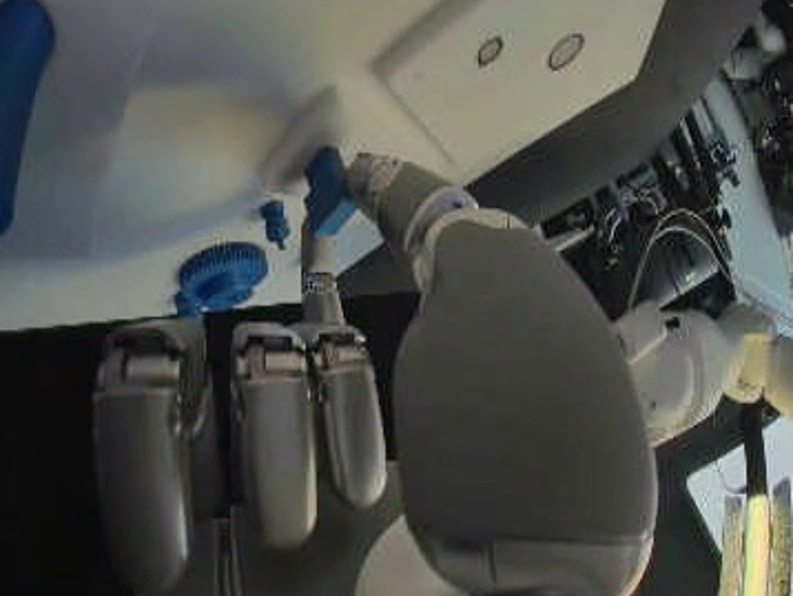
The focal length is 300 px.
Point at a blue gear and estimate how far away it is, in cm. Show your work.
Position in the image: (224, 273)
Edges: (214, 247), (227, 308)
Span in pixels = sqrt((227 - 214)**2 + (308 - 247)**2) = 62 px
True span ~ 3.7 cm
Depth = focal length * true span / span in pixels = 300 * 3.7 / 62 = 17.9 cm
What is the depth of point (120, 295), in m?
0.16
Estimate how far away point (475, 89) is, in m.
0.13
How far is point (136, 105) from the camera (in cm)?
7.0
